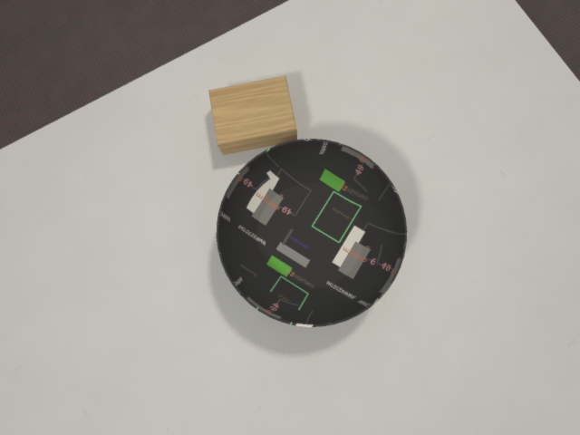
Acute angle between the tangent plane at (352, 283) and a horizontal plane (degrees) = 41
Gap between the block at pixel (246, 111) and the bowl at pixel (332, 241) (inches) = 0.7
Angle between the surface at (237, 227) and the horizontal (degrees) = 48
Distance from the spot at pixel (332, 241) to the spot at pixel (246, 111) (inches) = 4.4
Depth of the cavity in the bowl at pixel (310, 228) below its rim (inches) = 1.2
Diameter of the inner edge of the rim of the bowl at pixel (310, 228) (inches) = 4.6
